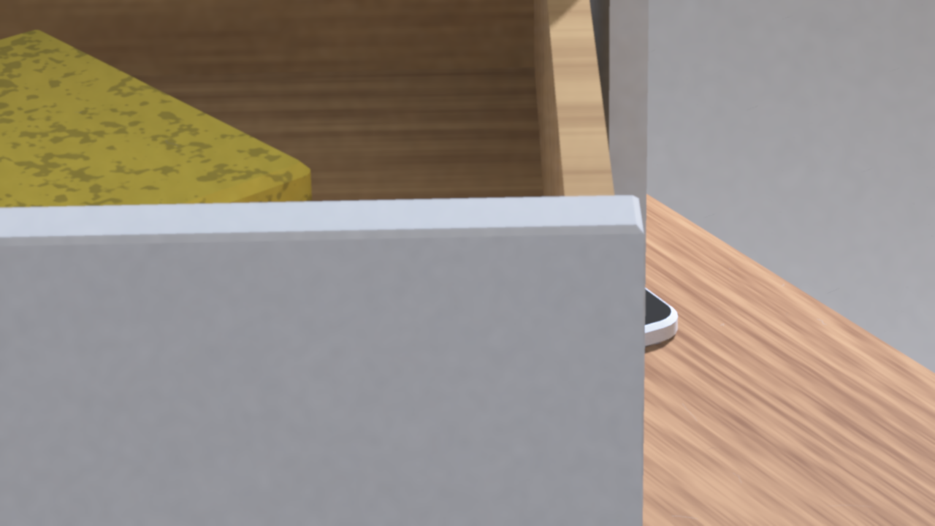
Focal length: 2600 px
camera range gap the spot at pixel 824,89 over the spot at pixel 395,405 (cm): 244.7
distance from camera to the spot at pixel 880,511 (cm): 77.9
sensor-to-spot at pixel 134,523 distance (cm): 39.8
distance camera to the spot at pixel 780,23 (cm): 301.6
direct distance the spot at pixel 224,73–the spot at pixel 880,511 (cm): 26.8
